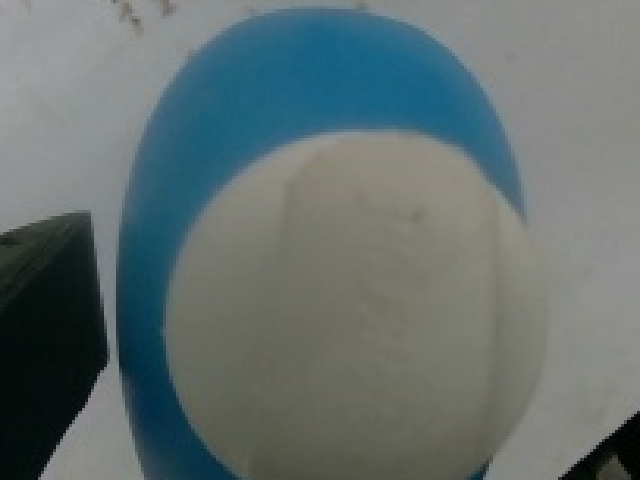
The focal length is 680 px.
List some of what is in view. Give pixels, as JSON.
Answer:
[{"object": "bottle", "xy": [186, 230]}]

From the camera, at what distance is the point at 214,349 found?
5.3 centimetres

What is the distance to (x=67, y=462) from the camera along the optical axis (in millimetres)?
245

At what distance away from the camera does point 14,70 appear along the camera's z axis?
0.232 m

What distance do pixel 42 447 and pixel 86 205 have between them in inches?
6.51

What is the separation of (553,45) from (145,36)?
0.487ft

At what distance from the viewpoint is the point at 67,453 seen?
244mm

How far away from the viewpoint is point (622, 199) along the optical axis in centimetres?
25.6

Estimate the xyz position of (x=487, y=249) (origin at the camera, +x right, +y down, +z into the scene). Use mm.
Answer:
(12, 1, 48)

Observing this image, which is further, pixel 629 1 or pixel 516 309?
pixel 629 1

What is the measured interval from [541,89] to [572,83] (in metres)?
0.013

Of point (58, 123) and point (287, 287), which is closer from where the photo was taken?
point (287, 287)

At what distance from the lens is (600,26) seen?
0.817ft

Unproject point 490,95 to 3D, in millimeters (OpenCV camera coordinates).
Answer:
(63, -53, 247)

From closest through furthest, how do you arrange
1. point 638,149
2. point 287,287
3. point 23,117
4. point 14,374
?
point 287,287 < point 14,374 < point 23,117 < point 638,149

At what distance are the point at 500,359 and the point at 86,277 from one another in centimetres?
6.4

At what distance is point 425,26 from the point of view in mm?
243

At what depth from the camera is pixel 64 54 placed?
0.764ft
